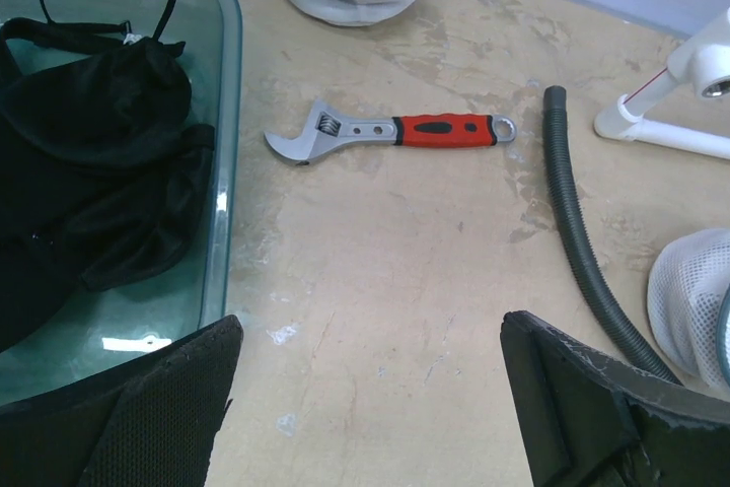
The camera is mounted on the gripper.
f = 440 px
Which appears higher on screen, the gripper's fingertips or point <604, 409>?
The gripper's fingertips
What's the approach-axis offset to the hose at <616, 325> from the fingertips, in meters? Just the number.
0.148
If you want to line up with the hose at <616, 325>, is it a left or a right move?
right
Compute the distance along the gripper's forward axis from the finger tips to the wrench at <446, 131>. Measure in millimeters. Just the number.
293
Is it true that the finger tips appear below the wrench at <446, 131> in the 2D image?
Yes
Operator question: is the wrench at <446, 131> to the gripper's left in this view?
No
